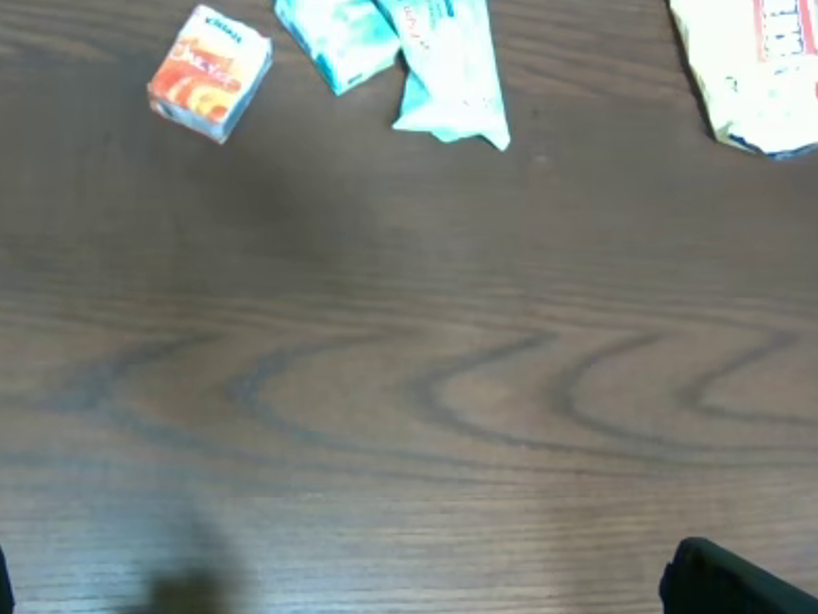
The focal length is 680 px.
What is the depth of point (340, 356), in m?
0.423
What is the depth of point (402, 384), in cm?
42.7
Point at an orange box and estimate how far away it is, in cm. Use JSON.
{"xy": [221, 57], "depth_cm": 42.1}
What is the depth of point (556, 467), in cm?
43.4
